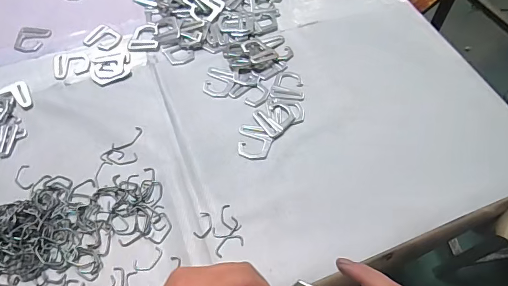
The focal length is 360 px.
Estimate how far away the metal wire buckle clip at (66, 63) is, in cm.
55.1
